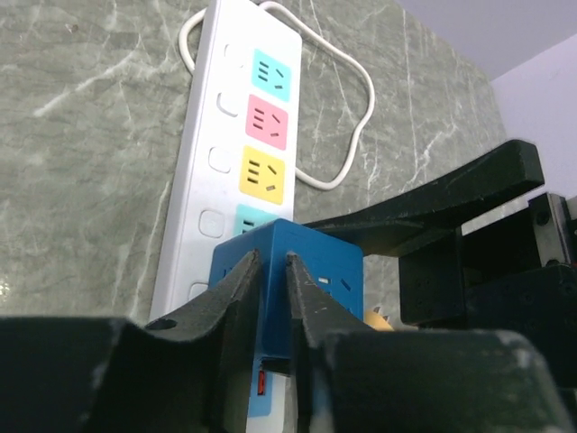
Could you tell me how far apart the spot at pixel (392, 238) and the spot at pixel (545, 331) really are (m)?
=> 0.075 meters
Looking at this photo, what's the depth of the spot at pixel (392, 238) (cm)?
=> 18.1 centimeters
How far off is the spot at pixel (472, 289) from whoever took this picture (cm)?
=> 15.6 centimeters
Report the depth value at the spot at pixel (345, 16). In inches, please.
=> 17.3 inches
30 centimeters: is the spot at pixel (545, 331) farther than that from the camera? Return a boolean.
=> false
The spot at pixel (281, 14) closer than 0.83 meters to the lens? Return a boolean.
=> true
